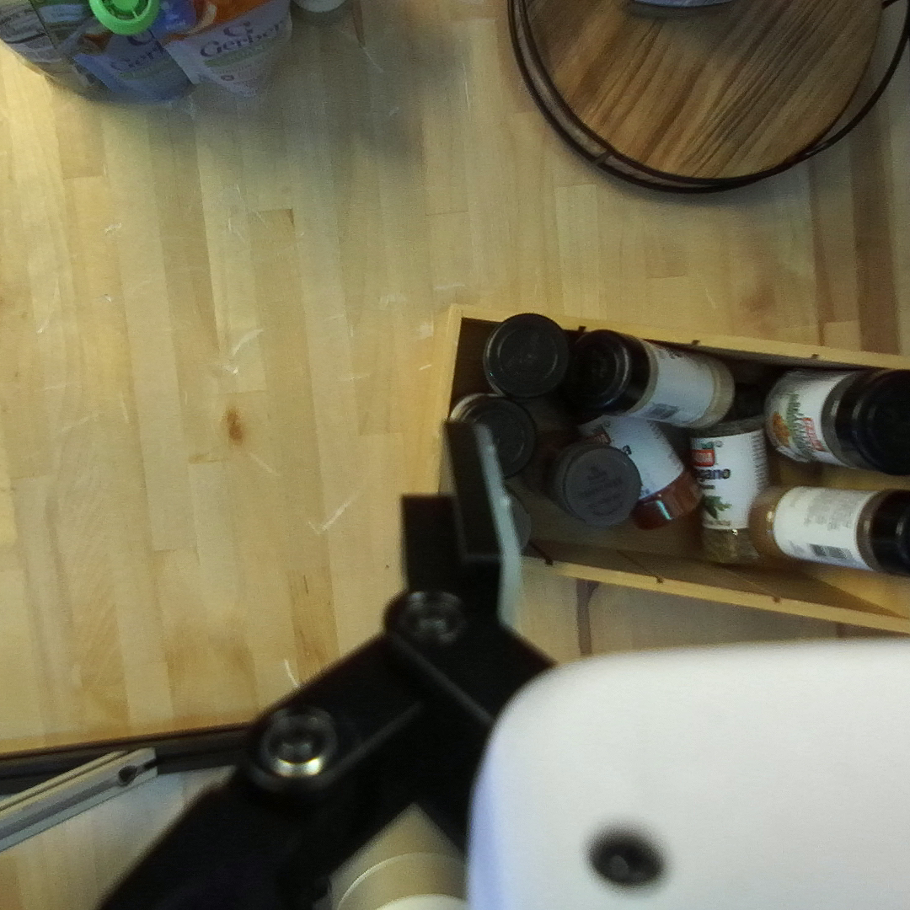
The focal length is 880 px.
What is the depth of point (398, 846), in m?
0.558
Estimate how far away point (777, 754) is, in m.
0.079
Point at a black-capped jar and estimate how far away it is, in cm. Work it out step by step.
Location: (645, 380)
Opposite edges: (642, 418), (659, 344)
Size in pixels = √((659 − 642)² + (418 − 344)²) = 76 px
Actual size ≈ 4.1 cm
Depth = focal length × actual size ÷ size in pixels = 880 × 4.1 ÷ 76 = 47.5 cm
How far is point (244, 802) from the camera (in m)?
0.099
